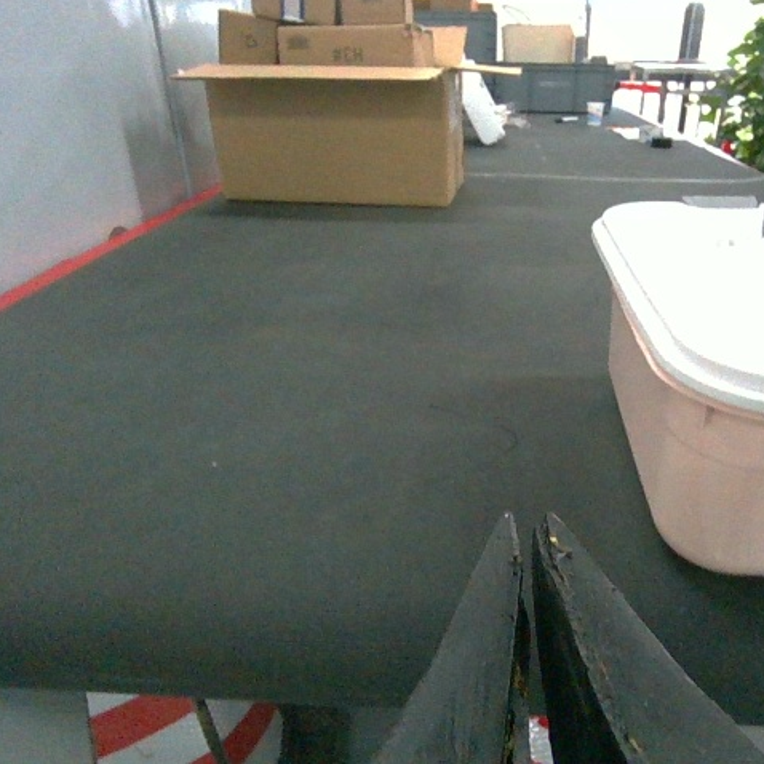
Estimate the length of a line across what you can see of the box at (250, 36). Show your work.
Actual size ≈ 10.6 cm
Edge pixels: (219, 36), (275, 36)
Size in the image = 275 - 219 = 56 px
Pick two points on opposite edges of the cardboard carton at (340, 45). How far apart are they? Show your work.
Actual size ≈ 28.0 cm
Edge pixels: (278, 45), (432, 45)
Size in the image = 432 - 278 = 154 px
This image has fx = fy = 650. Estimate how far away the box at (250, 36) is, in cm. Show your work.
Distance from the camera = focal length * actual size / size in the image = 650 * 10.6 / 56 = 123.0 cm
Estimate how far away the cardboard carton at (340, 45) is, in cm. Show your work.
Distance from the camera = focal length * actual size / size in the image = 650 * 28.0 / 154 = 118.2 cm
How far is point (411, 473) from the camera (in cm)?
49.5
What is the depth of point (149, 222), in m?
1.129
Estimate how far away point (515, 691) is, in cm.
7.2
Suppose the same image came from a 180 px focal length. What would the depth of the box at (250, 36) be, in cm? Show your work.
Distance from the camera = focal length * actual size / size in the image = 180 * 10.6 / 56 = 34.1 cm
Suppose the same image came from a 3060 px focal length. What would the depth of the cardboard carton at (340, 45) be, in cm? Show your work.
Distance from the camera = focal length * actual size / size in the image = 3060 * 28.0 / 154 = 556.4 cm
